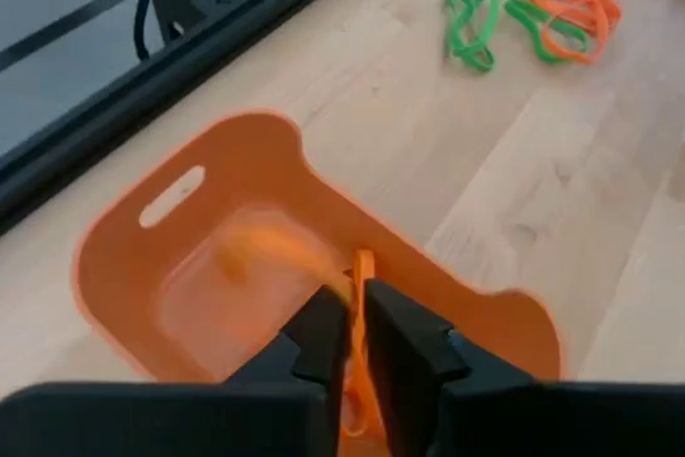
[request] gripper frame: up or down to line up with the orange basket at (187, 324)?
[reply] Down.
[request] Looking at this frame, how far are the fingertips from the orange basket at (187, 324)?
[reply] 97 millimeters.
